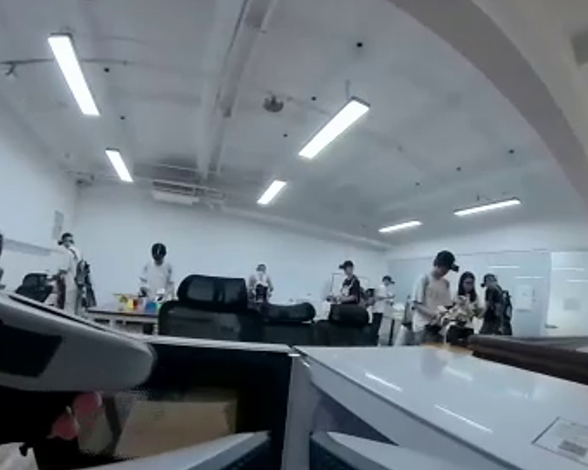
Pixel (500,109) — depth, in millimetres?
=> Roughly 2965 mm.
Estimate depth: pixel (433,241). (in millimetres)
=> Roughly 5967 mm.
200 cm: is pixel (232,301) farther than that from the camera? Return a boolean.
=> False
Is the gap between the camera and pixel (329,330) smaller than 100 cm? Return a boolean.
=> False
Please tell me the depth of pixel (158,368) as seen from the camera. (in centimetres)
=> Roughly 25.1 cm.
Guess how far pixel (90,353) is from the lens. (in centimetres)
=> Roughly 9.2 cm.
